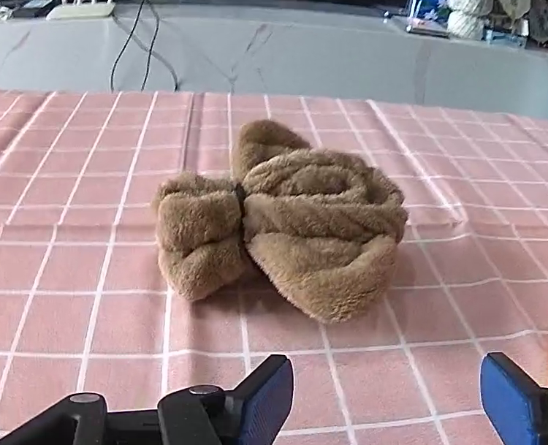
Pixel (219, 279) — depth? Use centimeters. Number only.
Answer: 26.2
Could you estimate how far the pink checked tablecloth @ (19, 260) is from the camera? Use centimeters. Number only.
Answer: 29.6
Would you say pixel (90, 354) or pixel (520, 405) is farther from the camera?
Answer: pixel (90, 354)
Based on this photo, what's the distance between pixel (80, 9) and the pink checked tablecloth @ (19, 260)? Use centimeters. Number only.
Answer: 138.2
